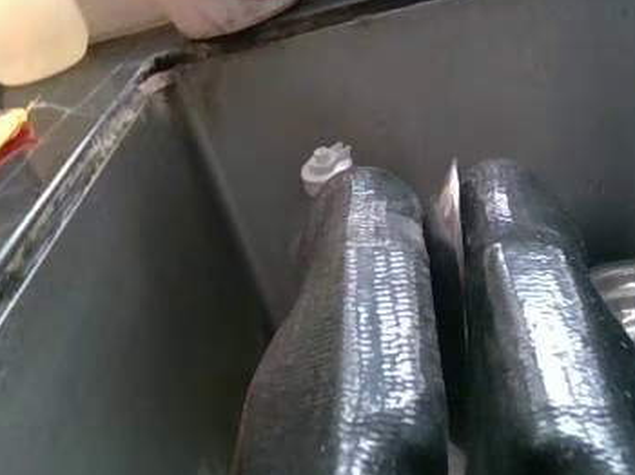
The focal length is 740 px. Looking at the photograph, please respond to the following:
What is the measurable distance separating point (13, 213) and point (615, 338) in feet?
0.873

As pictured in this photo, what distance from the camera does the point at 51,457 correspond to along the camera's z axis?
24.9 centimetres

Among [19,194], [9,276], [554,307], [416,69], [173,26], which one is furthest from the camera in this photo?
[173,26]

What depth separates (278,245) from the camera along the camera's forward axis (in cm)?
46.6

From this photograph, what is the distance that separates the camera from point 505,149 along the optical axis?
425mm

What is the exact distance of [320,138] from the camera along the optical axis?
42.7 cm

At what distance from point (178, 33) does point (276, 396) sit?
1.330ft

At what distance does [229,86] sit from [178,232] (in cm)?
9.3

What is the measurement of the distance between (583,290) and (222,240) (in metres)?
0.374

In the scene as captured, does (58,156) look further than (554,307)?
Yes

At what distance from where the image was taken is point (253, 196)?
0.448 m

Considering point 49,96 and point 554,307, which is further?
point 49,96

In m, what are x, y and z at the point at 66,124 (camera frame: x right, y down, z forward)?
(-0.122, -0.056, 0.361)

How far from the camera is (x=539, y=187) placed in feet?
0.288

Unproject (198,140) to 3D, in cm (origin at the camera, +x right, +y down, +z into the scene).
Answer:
(-6.8, -5.7, 42.4)

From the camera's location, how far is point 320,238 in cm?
7.9

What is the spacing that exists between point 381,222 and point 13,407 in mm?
197

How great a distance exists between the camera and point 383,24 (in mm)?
389

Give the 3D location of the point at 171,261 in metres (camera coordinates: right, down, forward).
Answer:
(-0.070, 0.011, 0.363)

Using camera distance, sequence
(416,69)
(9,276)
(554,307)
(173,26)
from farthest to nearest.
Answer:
(173,26) > (416,69) > (9,276) > (554,307)

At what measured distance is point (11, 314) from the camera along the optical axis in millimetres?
247

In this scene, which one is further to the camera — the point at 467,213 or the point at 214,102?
the point at 214,102

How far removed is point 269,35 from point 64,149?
0.131 meters
